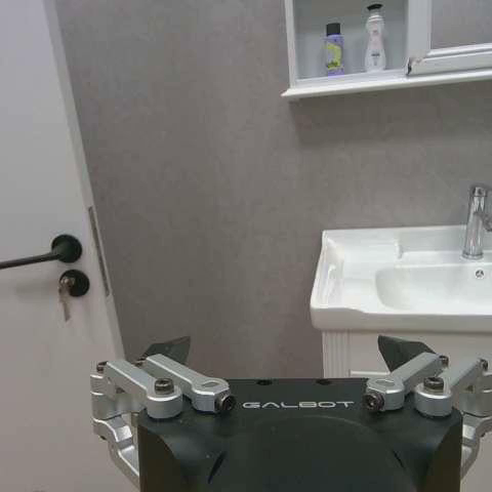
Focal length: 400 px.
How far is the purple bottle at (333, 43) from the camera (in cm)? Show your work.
Actual size ≈ 12.1 cm
Edges: (333, 23), (335, 75)
Size in pixels = sqrt((335 - 333)^2 + (75 - 23)^2) = 52 px
Distance from the camera = focal length * actual size / size in pixels = 400 * 12.1 / 52 = 93.1 cm
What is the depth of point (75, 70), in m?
1.065
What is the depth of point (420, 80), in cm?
90.3
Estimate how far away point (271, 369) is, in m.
1.337
